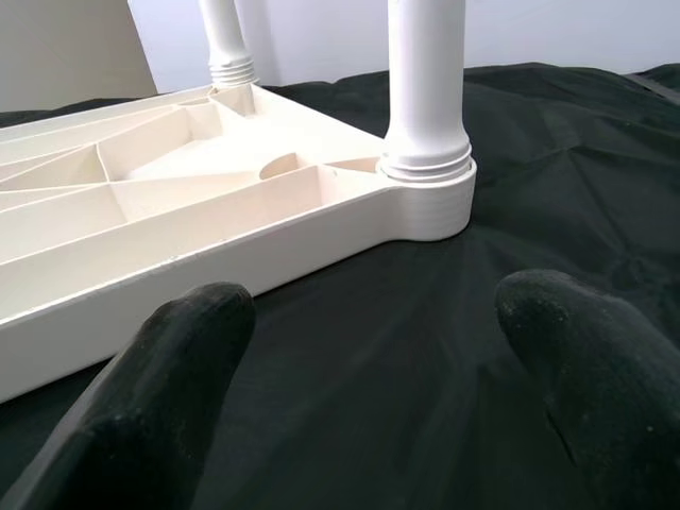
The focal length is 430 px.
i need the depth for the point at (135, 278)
about 0.167 metres

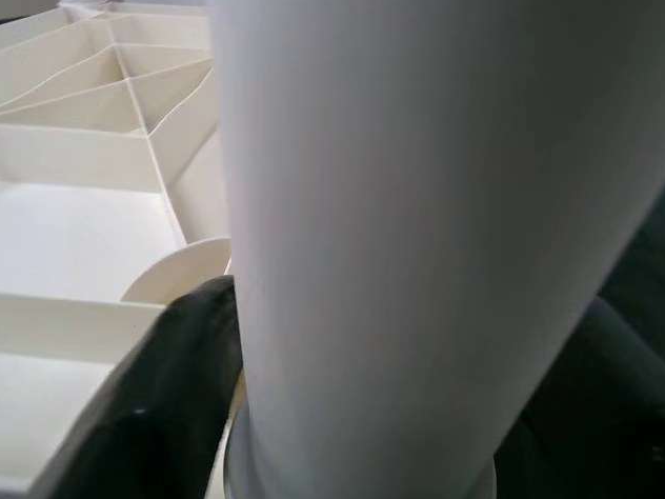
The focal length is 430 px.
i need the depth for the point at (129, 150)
about 0.252 metres

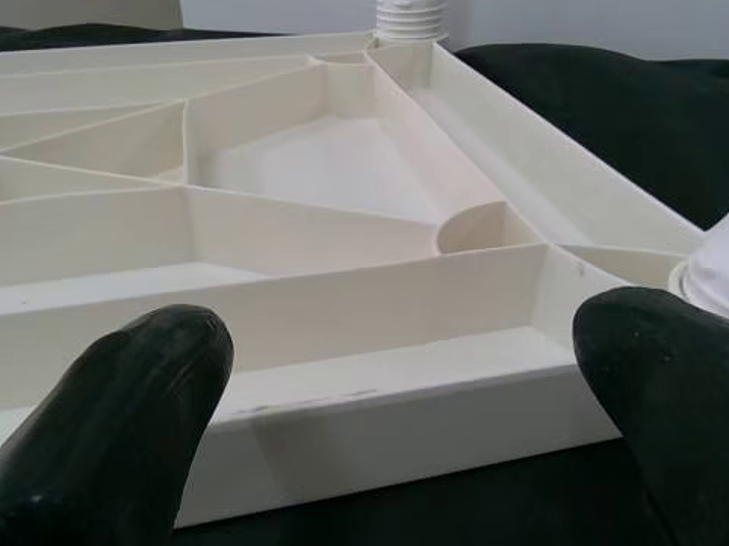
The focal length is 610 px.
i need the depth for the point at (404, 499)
about 0.142 metres

